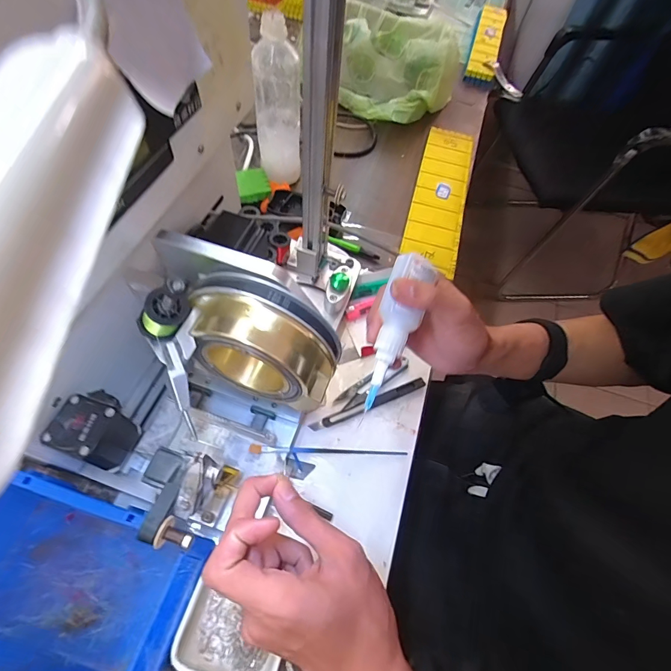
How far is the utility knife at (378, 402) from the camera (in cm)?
42.6
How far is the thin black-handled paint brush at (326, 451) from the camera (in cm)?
38.8
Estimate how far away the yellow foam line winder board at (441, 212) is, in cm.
61.1
